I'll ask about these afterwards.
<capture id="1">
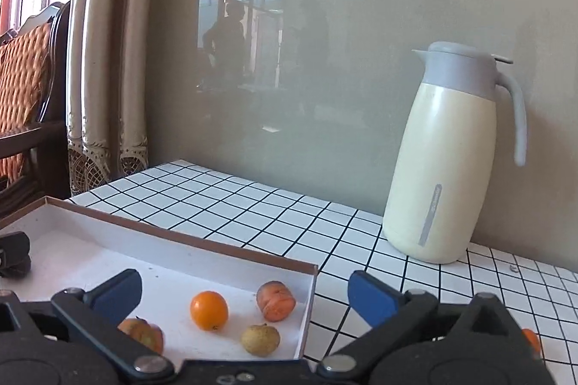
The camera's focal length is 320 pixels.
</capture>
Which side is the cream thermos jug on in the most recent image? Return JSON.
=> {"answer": "right"}
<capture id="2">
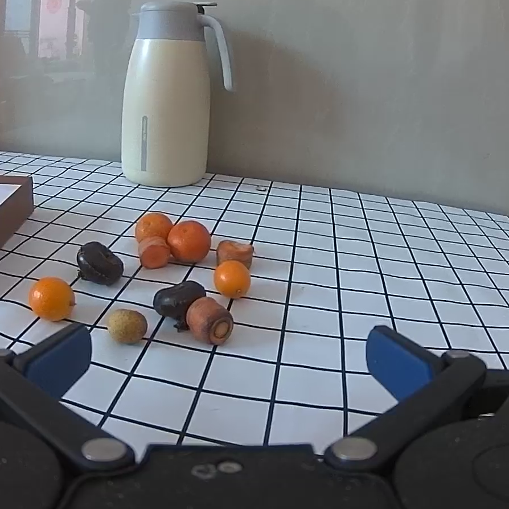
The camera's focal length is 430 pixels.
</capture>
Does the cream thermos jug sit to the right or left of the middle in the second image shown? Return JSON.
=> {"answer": "left"}
